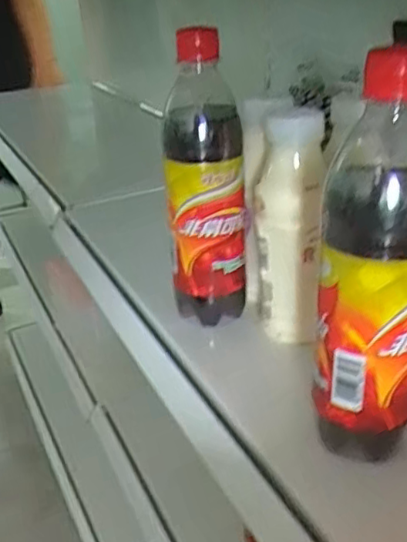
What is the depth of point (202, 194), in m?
0.449
